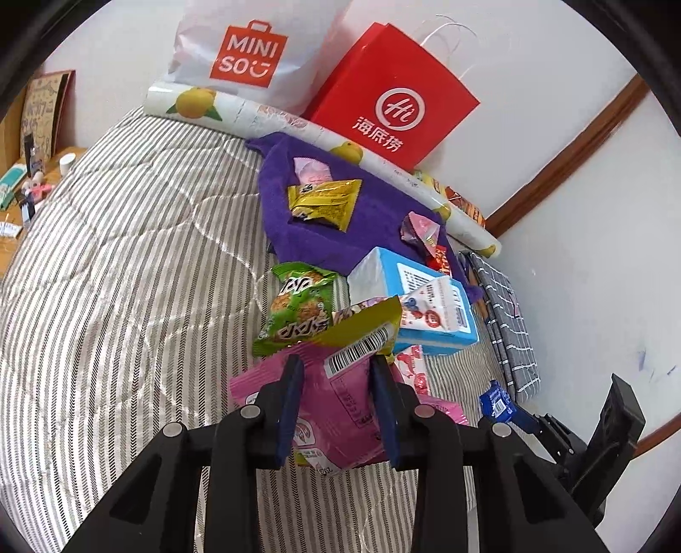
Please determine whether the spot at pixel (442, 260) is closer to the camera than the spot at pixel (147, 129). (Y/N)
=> N
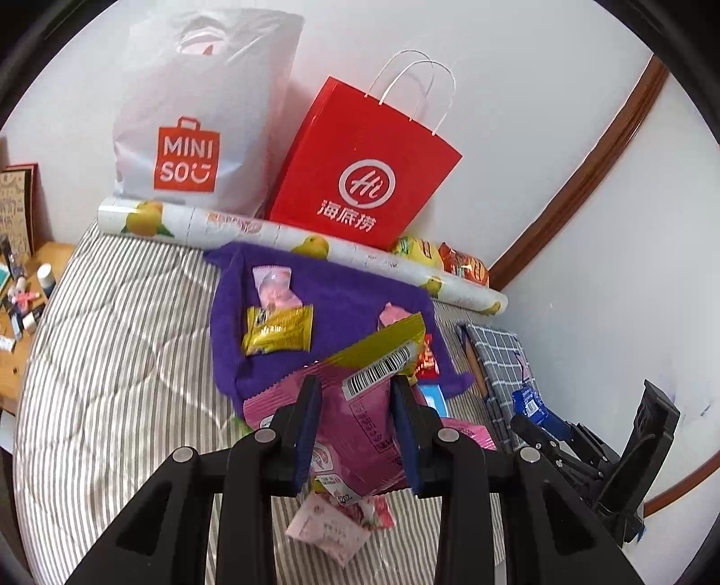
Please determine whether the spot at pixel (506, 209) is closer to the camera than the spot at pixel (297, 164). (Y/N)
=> N
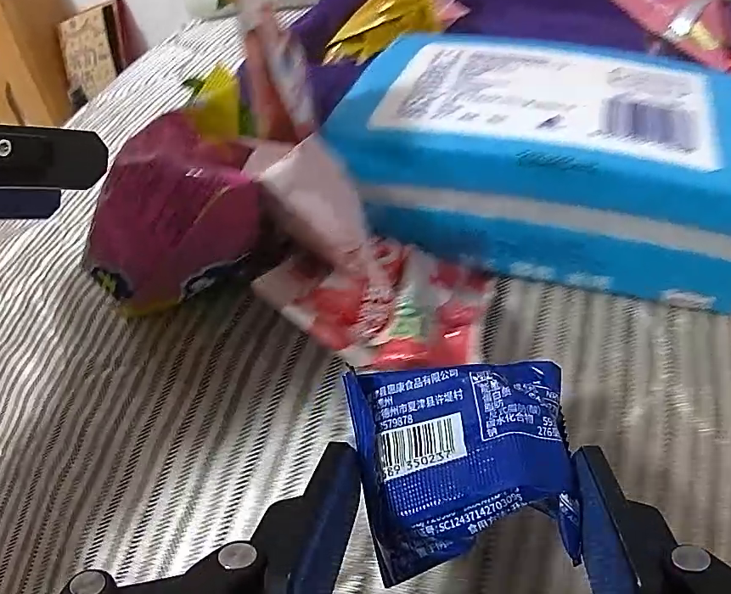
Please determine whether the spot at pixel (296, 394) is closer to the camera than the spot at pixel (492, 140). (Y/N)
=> N
